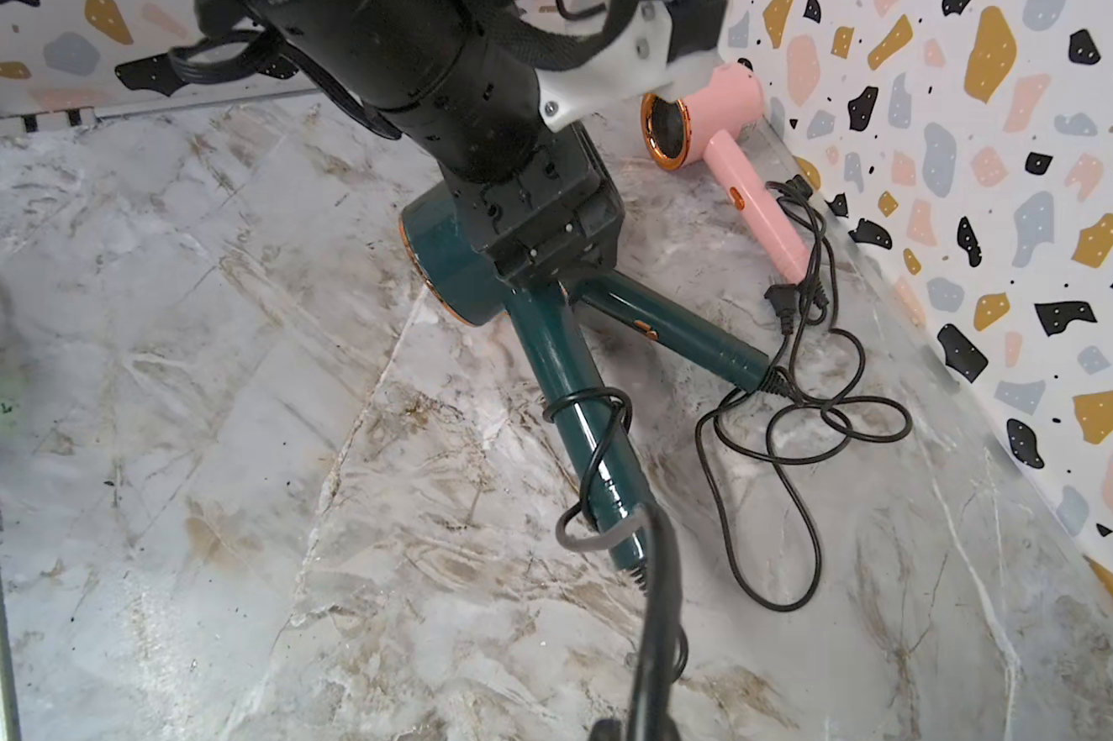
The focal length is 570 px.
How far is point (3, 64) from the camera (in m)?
0.475
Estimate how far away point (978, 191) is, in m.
0.511
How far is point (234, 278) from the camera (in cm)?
43.4
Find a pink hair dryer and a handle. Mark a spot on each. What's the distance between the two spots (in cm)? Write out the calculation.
Pink hair dryer: at (693, 126), depth ≈ 53.6 cm
Handle: at (772, 228), depth ≈ 54.1 cm
Offset across the image ≈ 11.7 cm
Depth offset = 54.1 - 53.6 = 0.5 cm
Straight-line distance = √(offset across the image² + depth offset²) = √(11.7² + 0.5²) = 11.7 cm
